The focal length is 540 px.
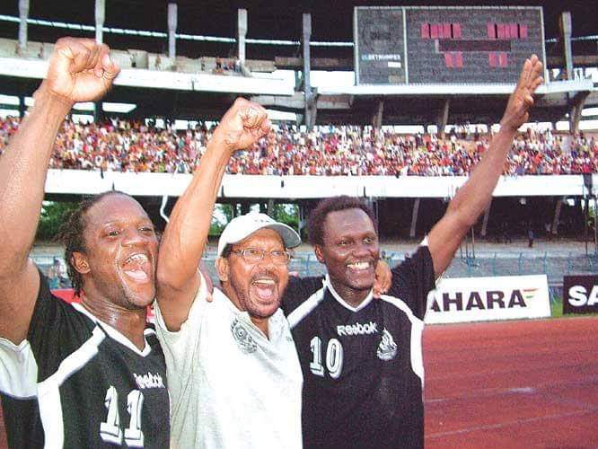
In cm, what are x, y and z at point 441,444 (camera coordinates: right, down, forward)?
(152, 236, 579)

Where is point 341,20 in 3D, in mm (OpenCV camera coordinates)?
(2653, -12705, 33656)

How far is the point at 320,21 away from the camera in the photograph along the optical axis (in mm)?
33750

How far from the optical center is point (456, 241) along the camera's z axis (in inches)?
139

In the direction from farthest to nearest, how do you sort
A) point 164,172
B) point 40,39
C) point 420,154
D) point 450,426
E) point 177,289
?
point 40,39 → point 420,154 → point 164,172 → point 450,426 → point 177,289

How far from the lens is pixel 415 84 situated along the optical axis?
3062cm

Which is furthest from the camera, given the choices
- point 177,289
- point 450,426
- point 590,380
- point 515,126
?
point 590,380

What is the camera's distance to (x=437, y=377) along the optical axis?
9.10 meters

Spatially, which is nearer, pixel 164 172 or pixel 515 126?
pixel 515 126

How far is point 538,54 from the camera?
31688 mm

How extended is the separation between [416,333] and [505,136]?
1.50 m

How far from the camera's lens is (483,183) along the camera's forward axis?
11.9 feet

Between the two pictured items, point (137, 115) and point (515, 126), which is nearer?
point (515, 126)

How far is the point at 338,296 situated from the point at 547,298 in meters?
14.9

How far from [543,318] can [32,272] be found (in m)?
16.3

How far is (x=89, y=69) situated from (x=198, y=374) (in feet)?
4.19

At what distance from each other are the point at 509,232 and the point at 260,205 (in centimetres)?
1430

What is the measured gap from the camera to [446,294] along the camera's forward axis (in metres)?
15.2

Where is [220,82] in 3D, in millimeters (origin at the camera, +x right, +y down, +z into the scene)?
(-4149, -7516, 28578)

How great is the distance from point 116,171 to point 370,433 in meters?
22.7

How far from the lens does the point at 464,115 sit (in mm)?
35406

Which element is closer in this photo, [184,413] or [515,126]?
[184,413]

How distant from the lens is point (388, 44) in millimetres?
30297
